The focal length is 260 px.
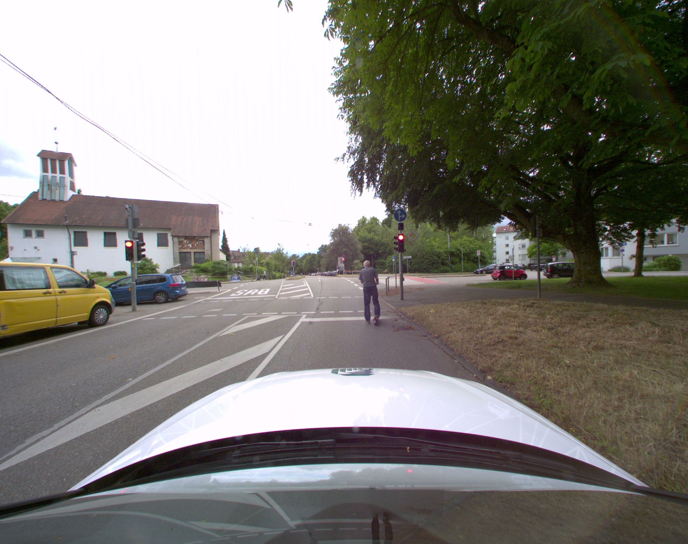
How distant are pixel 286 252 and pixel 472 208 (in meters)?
50.9

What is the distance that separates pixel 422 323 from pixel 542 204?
40.2 ft

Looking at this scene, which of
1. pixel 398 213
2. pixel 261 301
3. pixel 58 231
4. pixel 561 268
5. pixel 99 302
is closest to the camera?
pixel 99 302

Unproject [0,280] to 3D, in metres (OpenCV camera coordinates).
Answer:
(-7.71, 0.22, 5.69)

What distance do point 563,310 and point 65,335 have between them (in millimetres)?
12857

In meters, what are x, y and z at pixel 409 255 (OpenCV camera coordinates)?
(10.48, -2.55, 44.09)

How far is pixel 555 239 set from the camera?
500 inches

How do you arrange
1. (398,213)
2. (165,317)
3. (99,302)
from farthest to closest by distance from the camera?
(398,213) → (165,317) → (99,302)

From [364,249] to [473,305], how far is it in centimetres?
5401

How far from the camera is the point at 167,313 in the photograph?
33.2ft

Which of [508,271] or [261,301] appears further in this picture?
[508,271]

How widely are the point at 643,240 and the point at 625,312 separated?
17587 millimetres

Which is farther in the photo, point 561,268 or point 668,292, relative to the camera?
point 561,268

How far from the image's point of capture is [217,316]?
9006 millimetres

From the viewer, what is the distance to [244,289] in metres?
20.6

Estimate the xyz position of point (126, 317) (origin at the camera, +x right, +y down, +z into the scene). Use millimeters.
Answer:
(-8534, 1760, 9895)

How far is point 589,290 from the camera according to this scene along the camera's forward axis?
409 inches

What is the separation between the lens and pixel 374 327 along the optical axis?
703cm

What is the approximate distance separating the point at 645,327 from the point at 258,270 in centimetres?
5266

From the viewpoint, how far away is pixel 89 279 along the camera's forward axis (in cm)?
786

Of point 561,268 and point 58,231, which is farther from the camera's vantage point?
point 58,231

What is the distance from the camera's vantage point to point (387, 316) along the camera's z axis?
8358 millimetres

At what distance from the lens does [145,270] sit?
29731 mm
